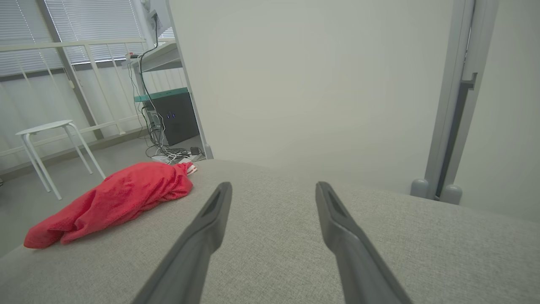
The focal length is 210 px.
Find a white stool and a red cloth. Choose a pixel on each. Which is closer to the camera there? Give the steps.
White stool: at (55, 123), depth ≈ 120.5 cm
Red cloth: at (149, 184), depth ≈ 32.8 cm
Compare the depths: 32.8 < 120.5
Answer: red cloth
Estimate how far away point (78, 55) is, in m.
1.885
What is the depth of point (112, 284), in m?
0.214
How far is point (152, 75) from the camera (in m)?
2.169
